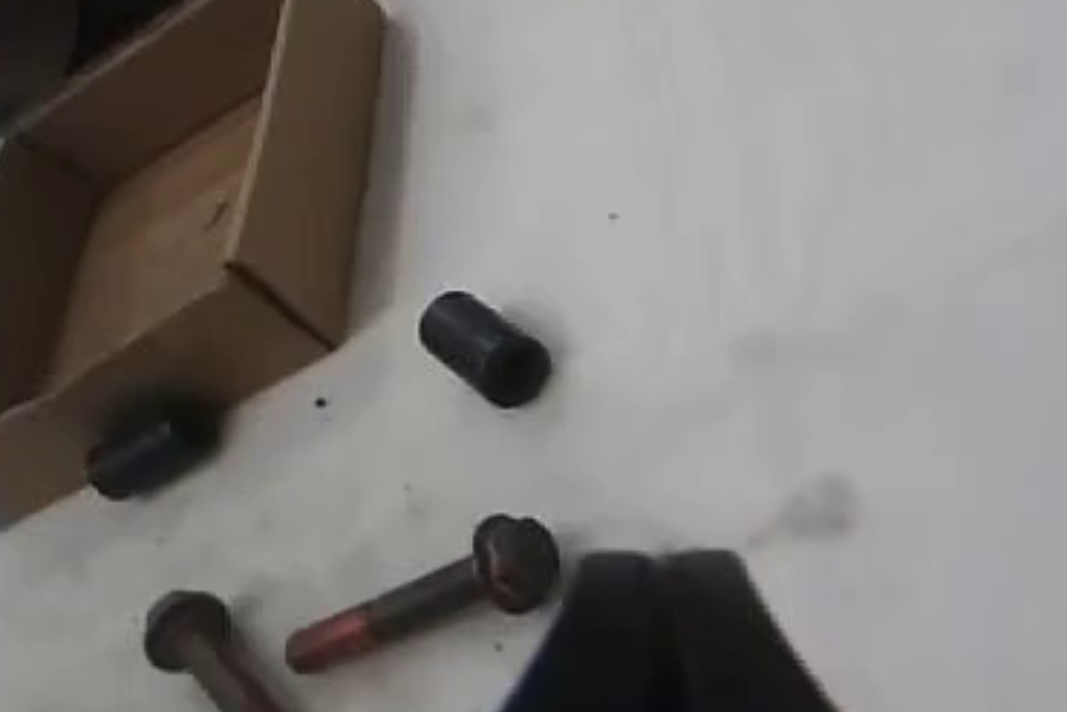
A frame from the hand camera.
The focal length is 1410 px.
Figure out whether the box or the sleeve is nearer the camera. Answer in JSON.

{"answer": "sleeve"}

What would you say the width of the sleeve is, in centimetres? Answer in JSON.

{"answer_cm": 1.7}

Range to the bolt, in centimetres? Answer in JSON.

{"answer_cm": 29.7}

